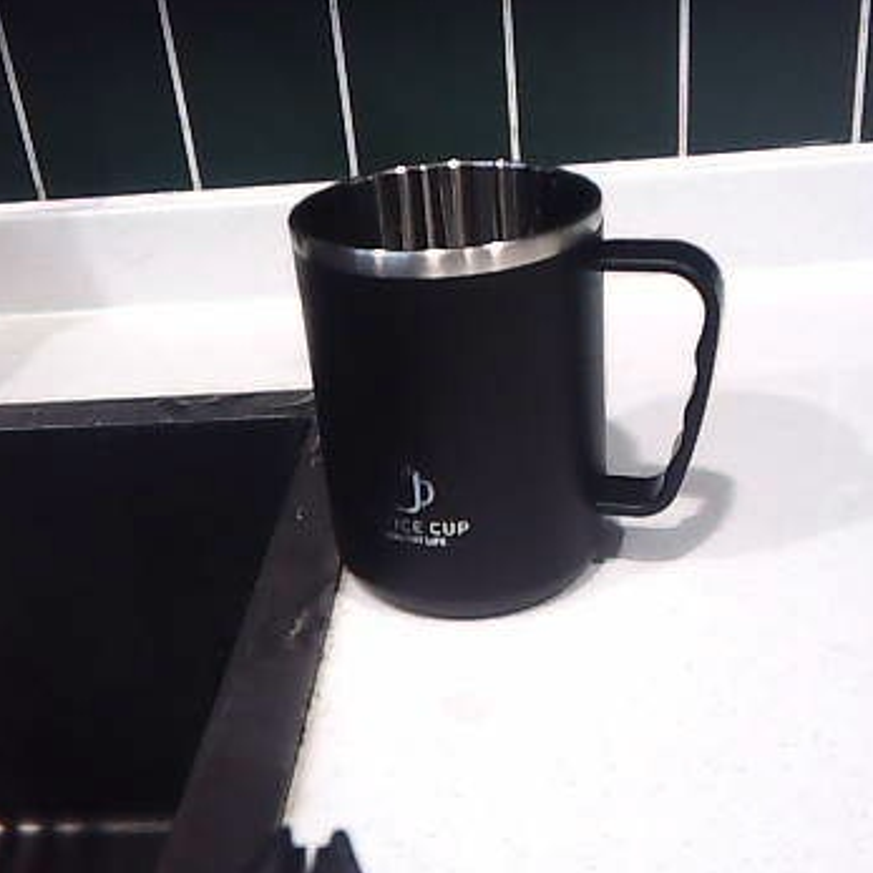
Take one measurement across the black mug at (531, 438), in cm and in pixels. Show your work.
True size ≈ 13.0 cm
Opposite edges: (493, 161), (554, 597)
Size in the image = √((554 - 493)² + (597 - 161)²) = 440 px
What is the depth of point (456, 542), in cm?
30.7
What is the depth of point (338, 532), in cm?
33.9
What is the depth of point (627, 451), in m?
0.402
